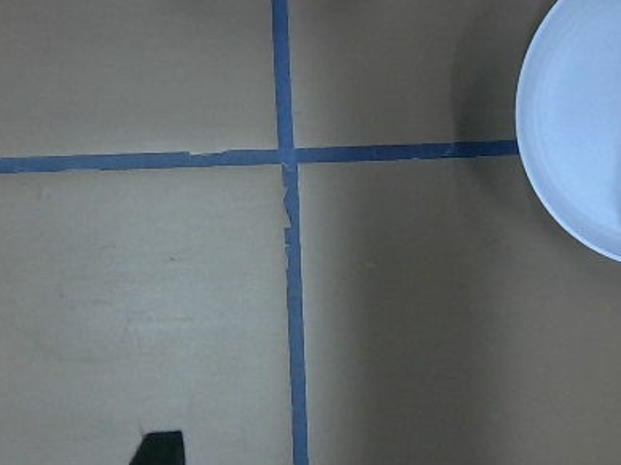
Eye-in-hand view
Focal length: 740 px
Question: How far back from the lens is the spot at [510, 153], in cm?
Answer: Roughly 47.2 cm from the viewpoint.

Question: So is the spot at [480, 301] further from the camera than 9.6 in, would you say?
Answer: Yes.

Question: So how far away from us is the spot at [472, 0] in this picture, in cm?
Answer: Roughly 45.4 cm.

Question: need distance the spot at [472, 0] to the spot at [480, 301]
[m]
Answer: That's roughly 0.196 m.

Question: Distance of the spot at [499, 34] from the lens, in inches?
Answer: It's roughly 18.0 in from the lens.

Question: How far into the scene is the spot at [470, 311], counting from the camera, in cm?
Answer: Looks like 49.1 cm.

